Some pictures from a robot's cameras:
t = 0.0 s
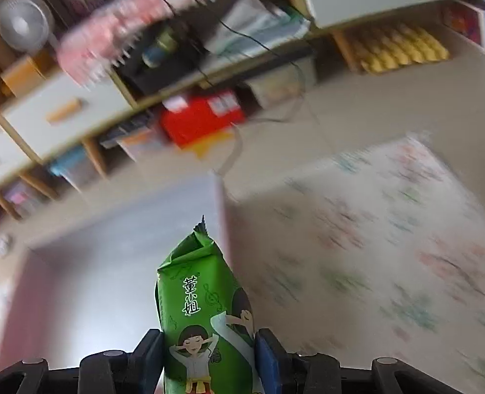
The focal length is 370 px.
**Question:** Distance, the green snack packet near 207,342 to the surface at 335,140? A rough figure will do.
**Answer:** 79 cm

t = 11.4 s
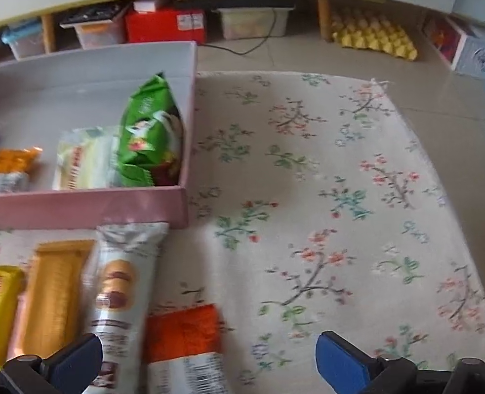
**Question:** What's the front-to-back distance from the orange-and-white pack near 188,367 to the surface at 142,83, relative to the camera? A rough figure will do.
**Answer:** 17 cm

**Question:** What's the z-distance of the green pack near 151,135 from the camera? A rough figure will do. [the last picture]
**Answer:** 23 cm

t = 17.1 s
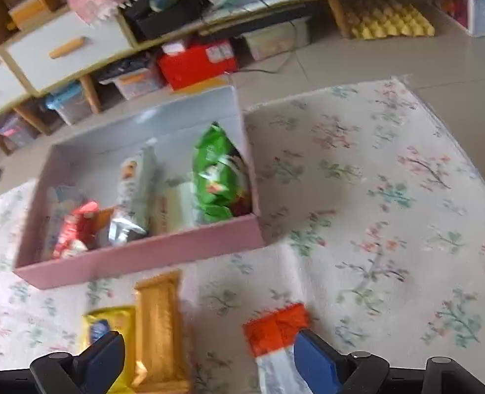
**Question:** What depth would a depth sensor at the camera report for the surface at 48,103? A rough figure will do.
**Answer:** 108 cm

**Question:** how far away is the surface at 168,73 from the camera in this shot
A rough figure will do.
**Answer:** 105 cm

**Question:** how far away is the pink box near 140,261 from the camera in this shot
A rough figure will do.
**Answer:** 30 cm

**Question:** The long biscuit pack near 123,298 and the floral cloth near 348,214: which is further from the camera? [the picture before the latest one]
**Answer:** the floral cloth

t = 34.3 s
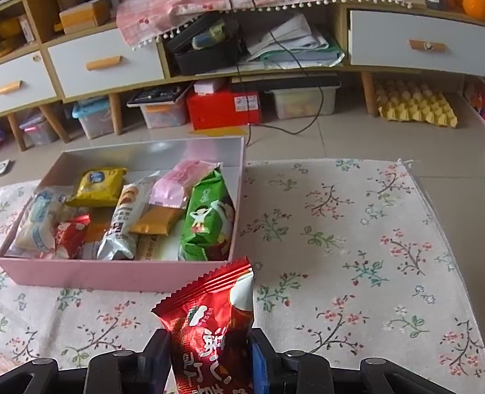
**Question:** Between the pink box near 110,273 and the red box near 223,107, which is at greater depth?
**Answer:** the red box

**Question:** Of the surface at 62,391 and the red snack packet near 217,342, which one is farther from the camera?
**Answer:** the red snack packet near 217,342

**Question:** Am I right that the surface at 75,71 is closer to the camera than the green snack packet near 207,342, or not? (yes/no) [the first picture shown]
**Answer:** no

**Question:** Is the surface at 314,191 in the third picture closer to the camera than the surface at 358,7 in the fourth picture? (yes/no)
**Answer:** yes

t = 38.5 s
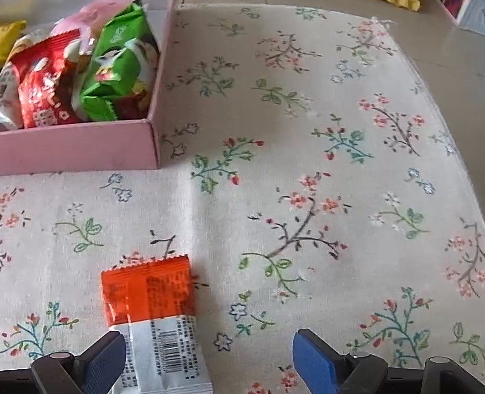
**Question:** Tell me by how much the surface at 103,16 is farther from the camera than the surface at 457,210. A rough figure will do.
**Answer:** 3 cm

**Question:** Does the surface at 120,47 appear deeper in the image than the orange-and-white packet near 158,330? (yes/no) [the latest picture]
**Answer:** yes

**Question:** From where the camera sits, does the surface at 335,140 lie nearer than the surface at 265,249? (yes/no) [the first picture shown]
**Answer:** no

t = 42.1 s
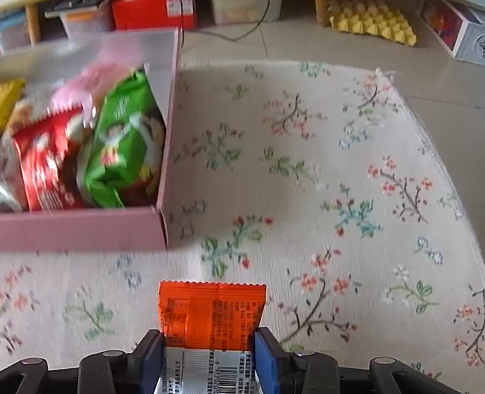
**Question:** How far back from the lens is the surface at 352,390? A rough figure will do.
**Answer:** 8 cm

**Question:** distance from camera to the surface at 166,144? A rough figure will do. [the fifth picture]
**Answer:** 23 cm

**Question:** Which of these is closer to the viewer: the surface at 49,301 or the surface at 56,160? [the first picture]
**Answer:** the surface at 49,301

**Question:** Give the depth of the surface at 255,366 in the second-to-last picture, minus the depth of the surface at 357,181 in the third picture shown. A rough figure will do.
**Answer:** -16 cm

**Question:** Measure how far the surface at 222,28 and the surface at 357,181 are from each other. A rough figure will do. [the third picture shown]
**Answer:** 81 cm

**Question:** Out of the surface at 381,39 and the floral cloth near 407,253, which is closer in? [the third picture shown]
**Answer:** the floral cloth near 407,253

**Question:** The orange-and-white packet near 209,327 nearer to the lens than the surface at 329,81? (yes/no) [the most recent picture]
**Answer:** yes

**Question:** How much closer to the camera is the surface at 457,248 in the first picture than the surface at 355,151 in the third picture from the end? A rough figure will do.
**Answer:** 74 cm

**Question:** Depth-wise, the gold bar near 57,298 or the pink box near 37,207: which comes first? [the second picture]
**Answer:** the gold bar

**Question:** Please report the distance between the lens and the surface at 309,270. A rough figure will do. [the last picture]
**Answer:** 21 cm

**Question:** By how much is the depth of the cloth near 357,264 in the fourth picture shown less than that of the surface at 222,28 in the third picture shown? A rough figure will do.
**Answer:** 65 cm

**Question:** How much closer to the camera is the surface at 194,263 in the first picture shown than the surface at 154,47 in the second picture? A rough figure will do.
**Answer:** 20 cm

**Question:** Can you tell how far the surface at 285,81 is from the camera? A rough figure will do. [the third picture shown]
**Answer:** 98 cm

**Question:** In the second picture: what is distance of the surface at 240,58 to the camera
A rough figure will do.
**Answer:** 95 cm

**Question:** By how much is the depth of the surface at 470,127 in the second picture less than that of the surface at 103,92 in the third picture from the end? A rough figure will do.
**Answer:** 22 cm

